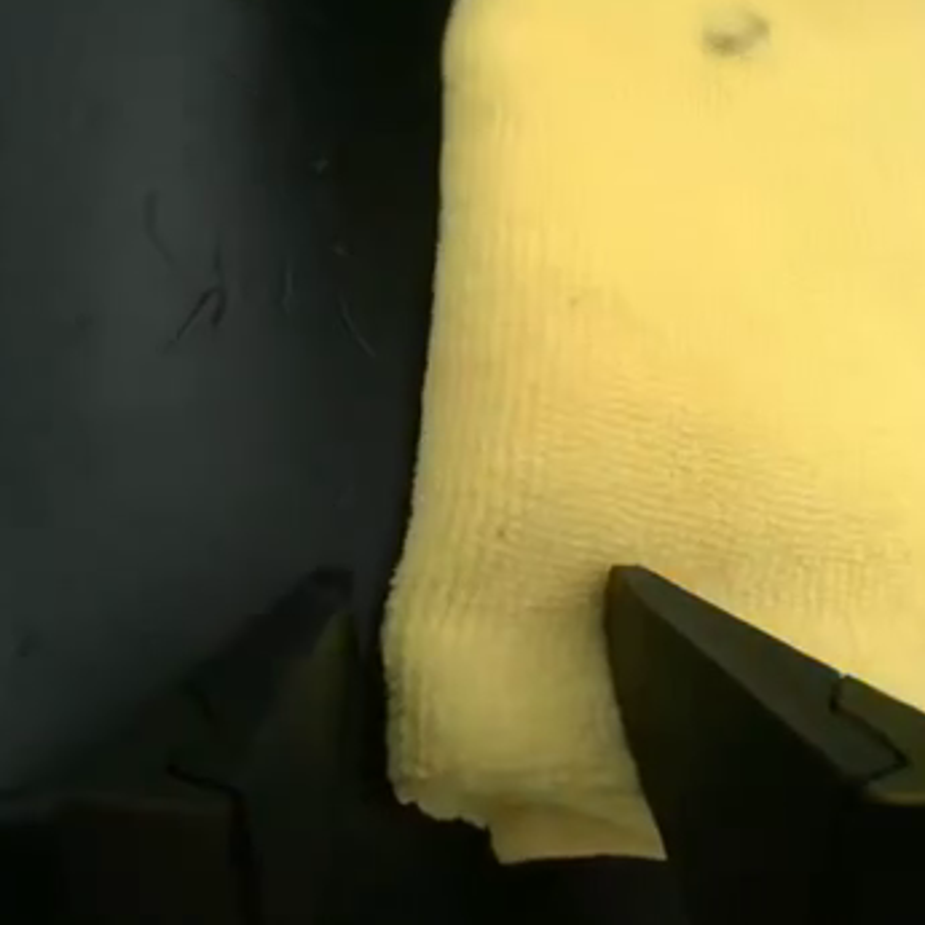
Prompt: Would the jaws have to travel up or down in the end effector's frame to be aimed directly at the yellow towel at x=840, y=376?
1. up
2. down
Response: 1. up

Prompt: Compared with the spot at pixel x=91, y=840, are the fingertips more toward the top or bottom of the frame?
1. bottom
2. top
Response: 2. top

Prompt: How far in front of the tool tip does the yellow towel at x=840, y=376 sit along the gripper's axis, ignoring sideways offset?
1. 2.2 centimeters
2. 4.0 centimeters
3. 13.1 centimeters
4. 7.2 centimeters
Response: 1. 2.2 centimeters

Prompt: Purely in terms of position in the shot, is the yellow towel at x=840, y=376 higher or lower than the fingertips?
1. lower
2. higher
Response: 2. higher

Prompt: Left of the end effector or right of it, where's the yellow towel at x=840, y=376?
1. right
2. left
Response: 1. right

